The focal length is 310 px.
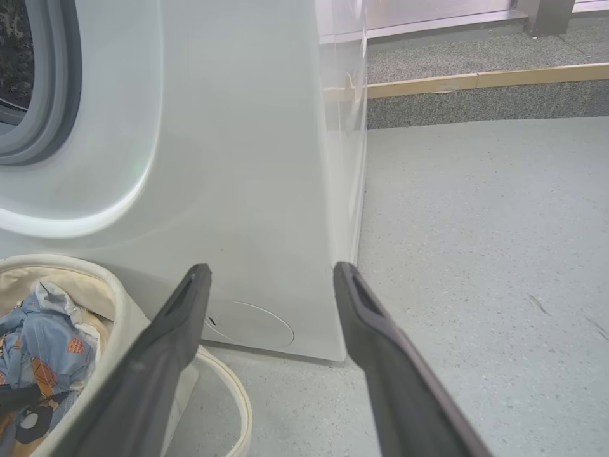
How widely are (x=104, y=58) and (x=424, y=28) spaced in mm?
877

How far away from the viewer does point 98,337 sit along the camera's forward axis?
30.6cm

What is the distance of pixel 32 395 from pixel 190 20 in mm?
339

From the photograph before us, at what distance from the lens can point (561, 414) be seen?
333 millimetres

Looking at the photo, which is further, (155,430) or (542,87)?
(542,87)

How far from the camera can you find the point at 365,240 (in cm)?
52.8

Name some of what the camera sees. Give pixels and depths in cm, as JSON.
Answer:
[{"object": "basket", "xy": [58, 261], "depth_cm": 31.7}, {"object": "white washing machine", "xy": [247, 159], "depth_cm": 18.8}]

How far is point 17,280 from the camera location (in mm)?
335

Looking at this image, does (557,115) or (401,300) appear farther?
(557,115)

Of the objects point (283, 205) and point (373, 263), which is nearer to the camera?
point (283, 205)

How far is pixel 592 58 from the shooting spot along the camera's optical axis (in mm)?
665

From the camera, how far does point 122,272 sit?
0.320m

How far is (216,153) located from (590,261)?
1.763 feet

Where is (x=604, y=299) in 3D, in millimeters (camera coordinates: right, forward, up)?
(379, 420, -90)

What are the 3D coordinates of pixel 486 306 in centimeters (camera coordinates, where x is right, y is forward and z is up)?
(23.7, 43.3, -10.3)

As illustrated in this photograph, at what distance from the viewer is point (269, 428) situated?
35.0 cm

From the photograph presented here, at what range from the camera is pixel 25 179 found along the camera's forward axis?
0.276m

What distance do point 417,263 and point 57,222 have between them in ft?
1.570
